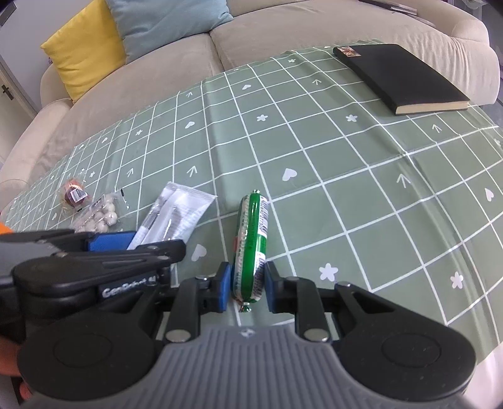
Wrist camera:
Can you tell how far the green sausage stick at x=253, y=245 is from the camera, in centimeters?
Roughly 14.1cm from the viewpoint.
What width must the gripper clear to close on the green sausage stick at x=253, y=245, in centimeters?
Looks like 1.9cm.
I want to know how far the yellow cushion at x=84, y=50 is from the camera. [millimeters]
It's roughly 634mm from the lens.
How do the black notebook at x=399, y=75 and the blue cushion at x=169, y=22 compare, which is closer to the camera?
The black notebook is closer to the camera.
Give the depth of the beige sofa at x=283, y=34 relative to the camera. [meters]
Approximately 0.429m.
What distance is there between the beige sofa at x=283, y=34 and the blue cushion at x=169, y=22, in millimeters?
The distance is about 475mm.
